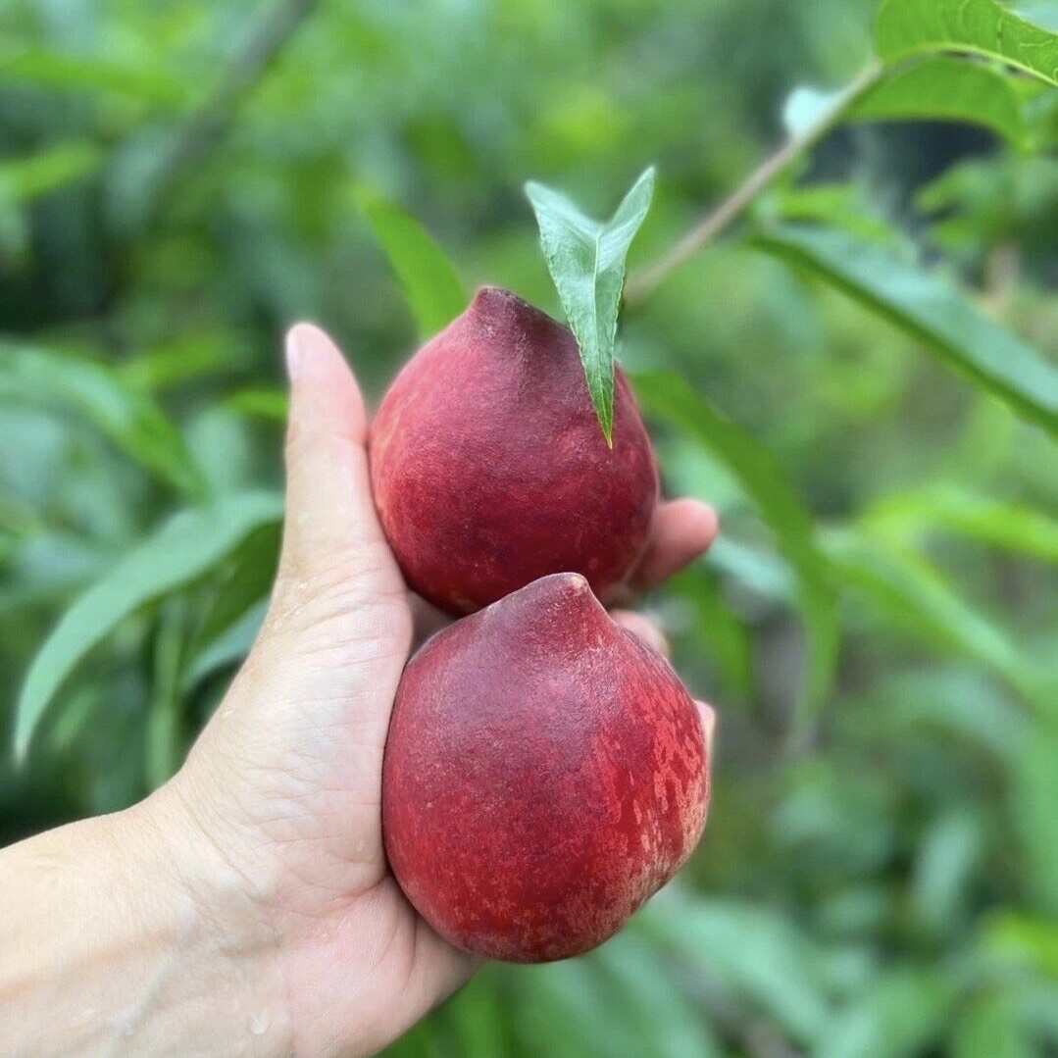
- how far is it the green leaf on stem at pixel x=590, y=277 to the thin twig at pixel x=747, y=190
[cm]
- 12.0cm
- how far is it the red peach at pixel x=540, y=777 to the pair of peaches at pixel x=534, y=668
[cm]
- 2.3cm
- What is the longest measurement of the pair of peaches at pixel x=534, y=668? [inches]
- 5.8in
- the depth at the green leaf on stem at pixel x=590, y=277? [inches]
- 13.6in
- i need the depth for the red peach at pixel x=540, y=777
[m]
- 0.377m
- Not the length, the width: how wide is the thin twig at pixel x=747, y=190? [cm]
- 0.5cm
